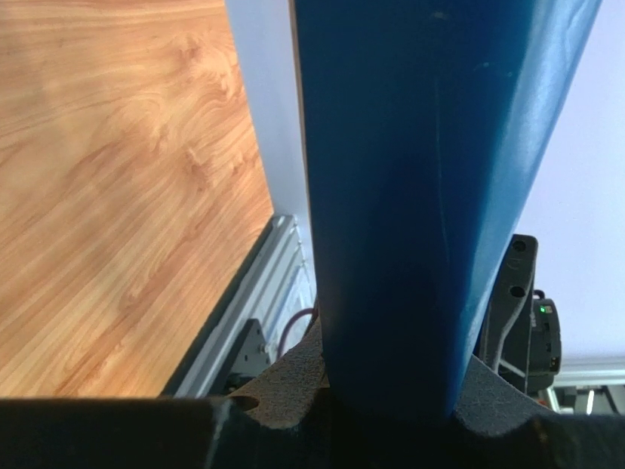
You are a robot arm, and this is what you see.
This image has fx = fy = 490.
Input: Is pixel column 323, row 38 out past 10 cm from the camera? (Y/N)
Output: N
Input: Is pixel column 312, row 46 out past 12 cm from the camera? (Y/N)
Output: N
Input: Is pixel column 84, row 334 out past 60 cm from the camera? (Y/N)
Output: N
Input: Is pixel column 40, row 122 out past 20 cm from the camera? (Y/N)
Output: Y
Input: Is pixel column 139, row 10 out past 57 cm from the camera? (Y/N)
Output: N
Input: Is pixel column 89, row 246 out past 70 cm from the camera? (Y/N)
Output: N
